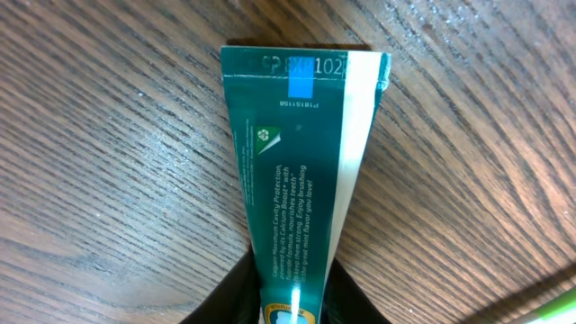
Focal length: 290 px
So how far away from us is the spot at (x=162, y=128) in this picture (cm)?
approximately 7.3 cm
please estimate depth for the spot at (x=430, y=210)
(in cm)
approximately 8.4 cm
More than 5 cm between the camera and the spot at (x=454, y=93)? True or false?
true
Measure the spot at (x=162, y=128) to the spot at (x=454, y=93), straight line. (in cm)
approximately 7.1 cm
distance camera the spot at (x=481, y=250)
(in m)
approximately 0.091 m
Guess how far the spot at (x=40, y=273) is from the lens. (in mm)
approximately 102 mm
